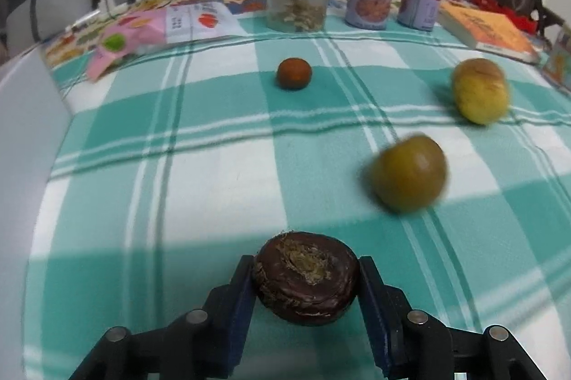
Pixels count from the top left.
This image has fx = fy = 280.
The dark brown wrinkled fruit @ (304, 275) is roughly 4.0 cm across.
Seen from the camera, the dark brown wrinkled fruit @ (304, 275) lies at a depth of 10.2 cm.
